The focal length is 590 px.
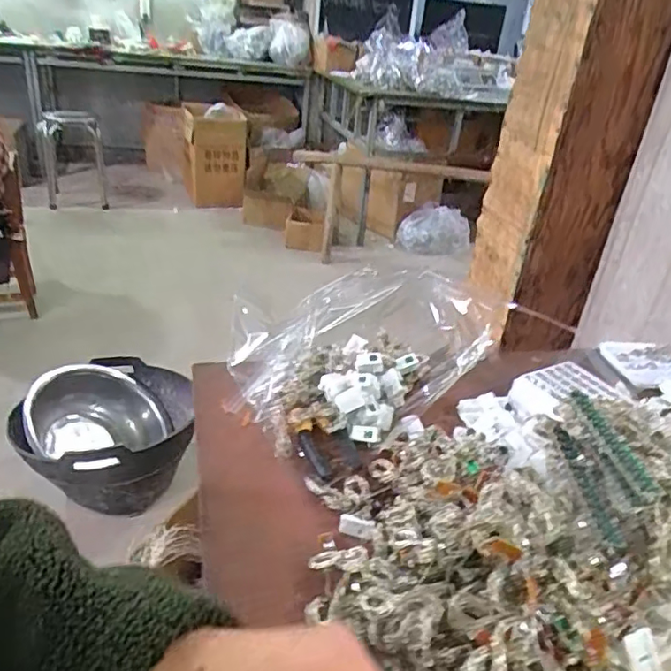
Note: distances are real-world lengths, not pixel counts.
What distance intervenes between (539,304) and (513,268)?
0.374 feet

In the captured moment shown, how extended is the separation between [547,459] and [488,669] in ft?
0.74

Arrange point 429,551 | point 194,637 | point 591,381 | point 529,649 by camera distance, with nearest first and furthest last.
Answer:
point 194,637 → point 529,649 → point 429,551 → point 591,381

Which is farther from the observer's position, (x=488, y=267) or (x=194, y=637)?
(x=488, y=267)

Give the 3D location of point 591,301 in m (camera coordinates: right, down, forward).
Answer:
(0.592, -0.079, 1.379)

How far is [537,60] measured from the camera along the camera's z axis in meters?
1.26

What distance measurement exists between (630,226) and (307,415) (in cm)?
97.6

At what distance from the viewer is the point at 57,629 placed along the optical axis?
0.22 metres

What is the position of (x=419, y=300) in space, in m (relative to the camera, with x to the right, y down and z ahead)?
(0.101, -0.042, 0.712)

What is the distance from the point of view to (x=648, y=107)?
1.21 meters

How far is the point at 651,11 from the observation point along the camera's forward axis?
1.12m

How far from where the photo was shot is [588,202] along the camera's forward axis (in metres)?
1.31

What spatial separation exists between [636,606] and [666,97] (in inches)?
41.30

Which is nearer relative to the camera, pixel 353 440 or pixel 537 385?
pixel 353 440

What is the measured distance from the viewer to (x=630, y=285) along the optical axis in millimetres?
1248

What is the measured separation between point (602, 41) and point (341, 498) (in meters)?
1.07

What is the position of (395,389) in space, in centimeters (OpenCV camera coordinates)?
(6.3, 5.6, 61.7)

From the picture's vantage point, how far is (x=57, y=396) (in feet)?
4.88

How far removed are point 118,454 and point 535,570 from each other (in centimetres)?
103.6

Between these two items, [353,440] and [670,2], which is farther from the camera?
[670,2]

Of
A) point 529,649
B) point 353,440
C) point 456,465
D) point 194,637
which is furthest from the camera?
point 353,440

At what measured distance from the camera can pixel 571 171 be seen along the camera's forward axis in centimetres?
126.6

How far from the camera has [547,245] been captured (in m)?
1.38
